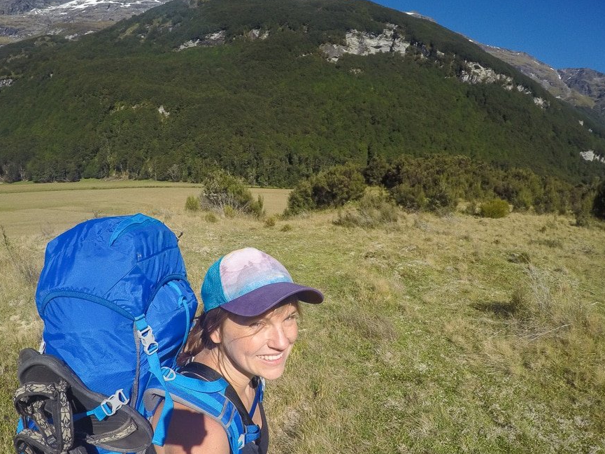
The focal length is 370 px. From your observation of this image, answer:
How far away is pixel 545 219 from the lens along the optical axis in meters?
18.1

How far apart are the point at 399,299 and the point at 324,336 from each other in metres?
1.97

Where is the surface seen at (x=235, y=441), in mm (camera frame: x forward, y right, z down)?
(1281, -249, 794)

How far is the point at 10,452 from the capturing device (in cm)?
281

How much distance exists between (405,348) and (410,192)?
50.6ft

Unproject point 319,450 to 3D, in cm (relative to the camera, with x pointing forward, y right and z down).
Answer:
(308, 14, 196)

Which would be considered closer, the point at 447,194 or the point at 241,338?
the point at 241,338

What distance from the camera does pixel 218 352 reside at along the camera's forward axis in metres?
1.57

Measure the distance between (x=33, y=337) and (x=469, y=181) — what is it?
959 inches

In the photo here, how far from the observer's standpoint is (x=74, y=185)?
74.6 m

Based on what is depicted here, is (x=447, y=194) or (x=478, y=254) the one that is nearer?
(x=478, y=254)

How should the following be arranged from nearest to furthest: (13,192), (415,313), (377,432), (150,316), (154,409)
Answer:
(154,409) → (150,316) → (377,432) → (415,313) → (13,192)

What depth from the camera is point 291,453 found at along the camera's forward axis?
309cm

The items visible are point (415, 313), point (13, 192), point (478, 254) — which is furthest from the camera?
point (13, 192)

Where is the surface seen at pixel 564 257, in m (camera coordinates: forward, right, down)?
(9.91, 6.77, 0.85)

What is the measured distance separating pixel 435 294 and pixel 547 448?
3733 millimetres

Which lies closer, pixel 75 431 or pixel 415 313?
pixel 75 431

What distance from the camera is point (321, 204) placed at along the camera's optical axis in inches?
850

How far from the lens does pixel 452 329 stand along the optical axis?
17.9 ft

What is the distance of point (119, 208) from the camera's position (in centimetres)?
2533

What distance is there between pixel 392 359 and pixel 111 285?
405 cm

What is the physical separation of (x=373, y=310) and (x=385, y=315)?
24 cm

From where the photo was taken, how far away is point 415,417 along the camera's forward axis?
143 inches
